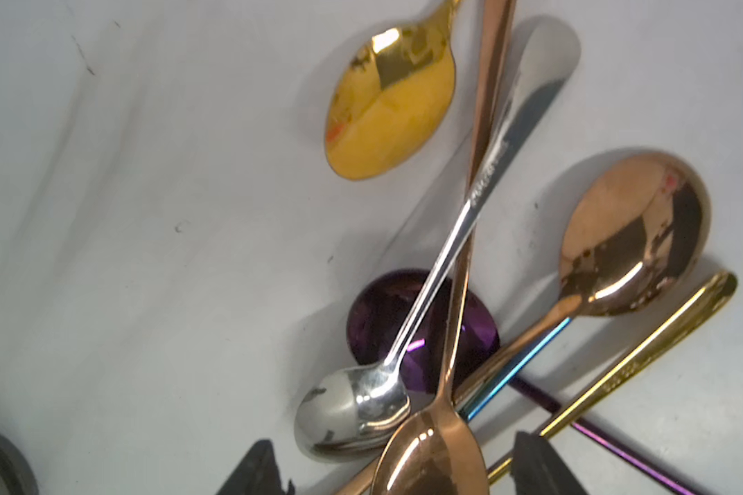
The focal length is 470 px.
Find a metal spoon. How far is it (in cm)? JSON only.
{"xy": [352, 410], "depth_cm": 16.0}
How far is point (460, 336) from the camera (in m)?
0.152
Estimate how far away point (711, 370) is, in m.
0.150
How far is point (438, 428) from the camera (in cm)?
14.7
